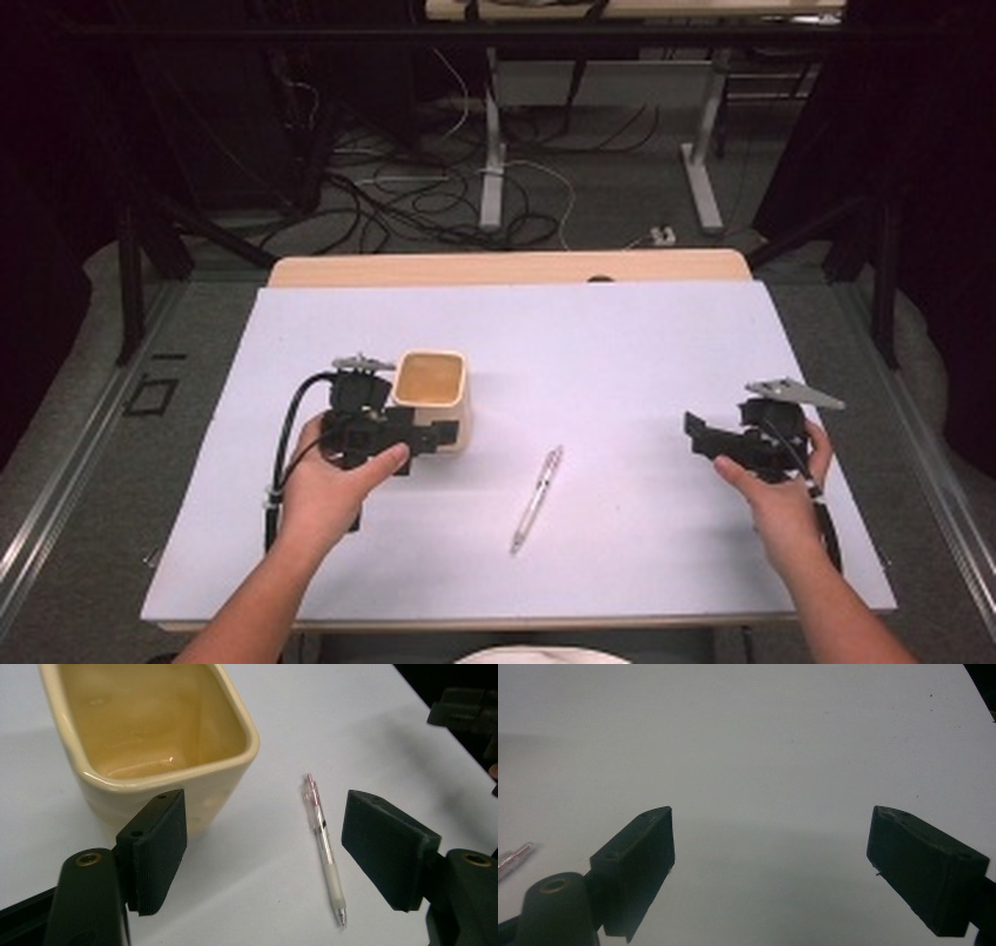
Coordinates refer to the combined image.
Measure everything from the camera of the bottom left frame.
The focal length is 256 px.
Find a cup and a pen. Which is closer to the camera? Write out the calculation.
Cup: at (146, 740), depth: about 19.7 cm
Pen: at (324, 850), depth: about 24.9 cm
Depths: 19.7 < 24.9
Closer: cup
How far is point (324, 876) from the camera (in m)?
0.239
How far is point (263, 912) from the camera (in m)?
0.205
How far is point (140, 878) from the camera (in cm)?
7.0
